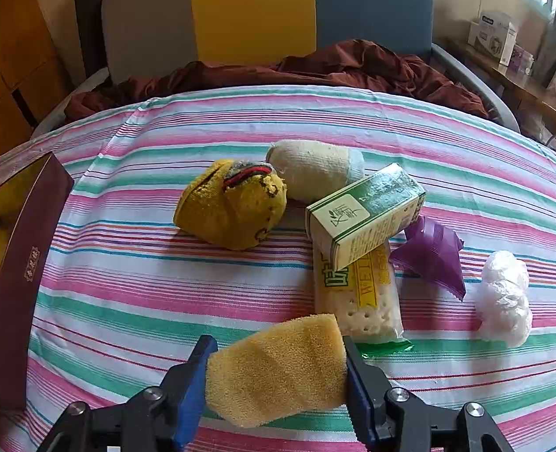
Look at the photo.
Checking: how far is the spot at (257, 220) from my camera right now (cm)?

about 16.9 centimetres

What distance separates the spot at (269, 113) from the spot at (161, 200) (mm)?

about 164 millimetres

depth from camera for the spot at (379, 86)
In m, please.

about 0.450 metres

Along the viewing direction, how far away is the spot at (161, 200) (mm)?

about 226 millimetres

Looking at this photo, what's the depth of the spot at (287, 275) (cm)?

about 17.6 centimetres

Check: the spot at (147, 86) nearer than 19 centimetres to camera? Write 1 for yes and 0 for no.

0

